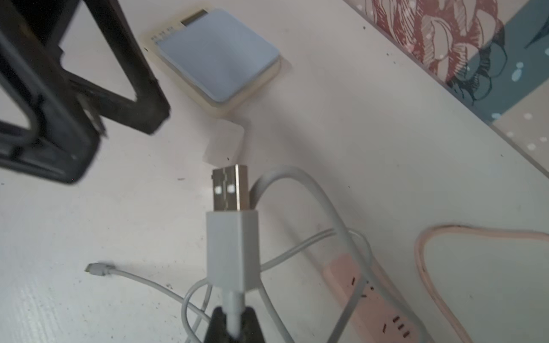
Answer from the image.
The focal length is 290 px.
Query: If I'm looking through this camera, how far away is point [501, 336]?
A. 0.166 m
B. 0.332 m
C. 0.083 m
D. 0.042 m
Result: B.
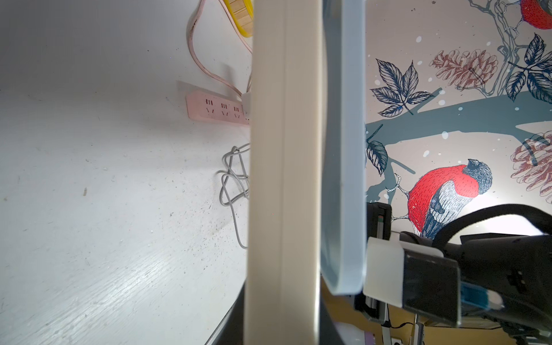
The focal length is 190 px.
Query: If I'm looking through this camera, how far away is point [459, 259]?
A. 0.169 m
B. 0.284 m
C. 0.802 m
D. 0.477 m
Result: A.
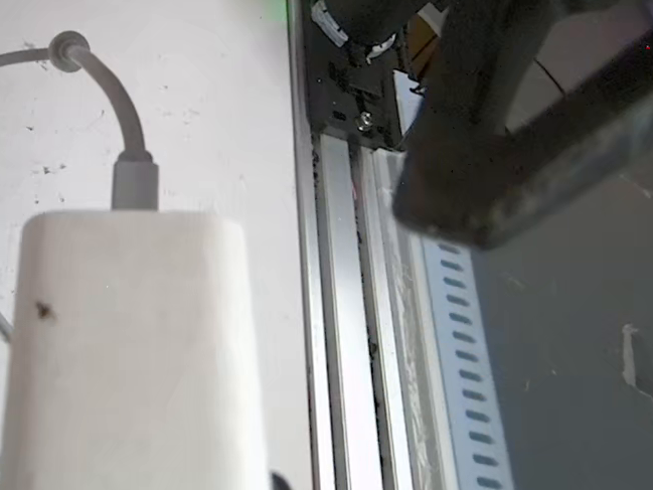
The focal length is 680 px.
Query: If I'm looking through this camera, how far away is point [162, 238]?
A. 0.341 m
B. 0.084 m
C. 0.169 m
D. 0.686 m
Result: B.
